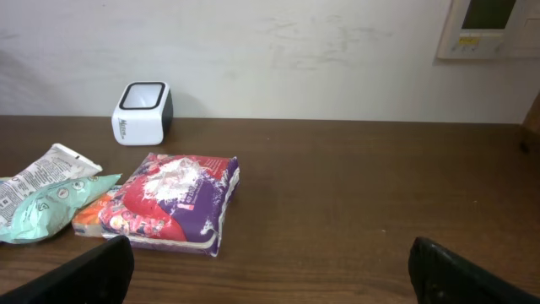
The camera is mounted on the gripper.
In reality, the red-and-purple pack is 12.0cm wide.
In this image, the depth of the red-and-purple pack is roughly 27.6cm.
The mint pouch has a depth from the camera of 28.9cm.
